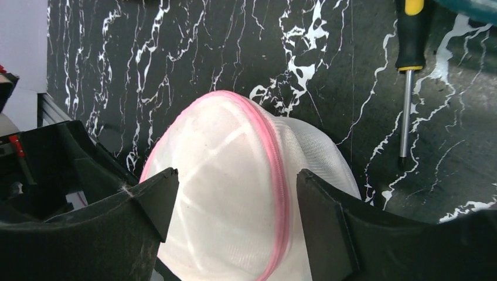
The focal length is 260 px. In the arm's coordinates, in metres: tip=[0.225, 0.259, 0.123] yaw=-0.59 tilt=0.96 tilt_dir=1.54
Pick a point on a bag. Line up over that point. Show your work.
Bag: pixel (238, 150)
Spot straight below the gripper: (246, 170)
Error right in the image ≈ -0.006 m
Error up in the image ≈ 0.012 m
Image right, in the arm's axes = (cos(yaw), sin(yaw)) = (cos(-0.59), sin(-0.59)) = (0.831, -0.556)
Image up, in the arm's axes = (-sin(yaw), cos(yaw)) = (0.556, 0.831)
Move = error right * image right + error up * image up = -0.006 * (0.831, -0.556) + 0.012 * (0.556, 0.831) = (0.002, 0.013) m
Goal = tip + move = (0.225, 0.259) + (0.002, 0.013) = (0.227, 0.272) m
Distance to move = sqrt(0.002^2 + 0.013^2) = 0.013 m
Already lined up (within 0.02 m)? 0.013 < 0.02, so yes
